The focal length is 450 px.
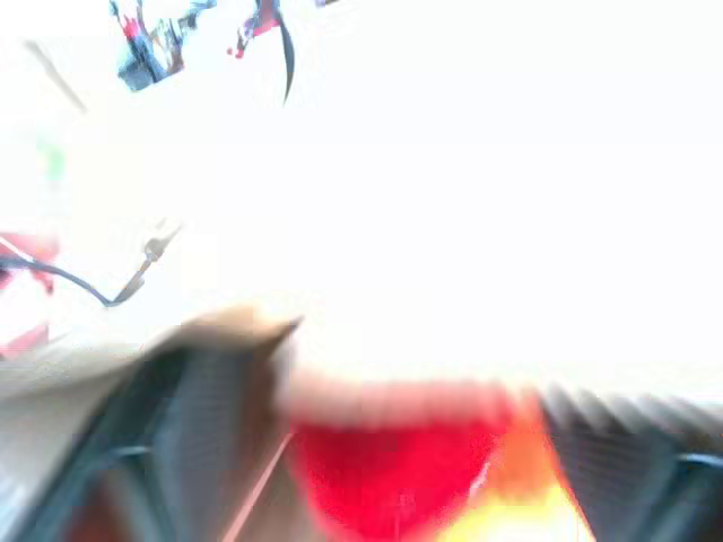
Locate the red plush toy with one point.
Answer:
(397, 474)

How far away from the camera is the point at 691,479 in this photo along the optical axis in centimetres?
5.6

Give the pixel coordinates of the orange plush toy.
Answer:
[508,486]

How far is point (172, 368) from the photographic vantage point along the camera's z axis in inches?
2.49
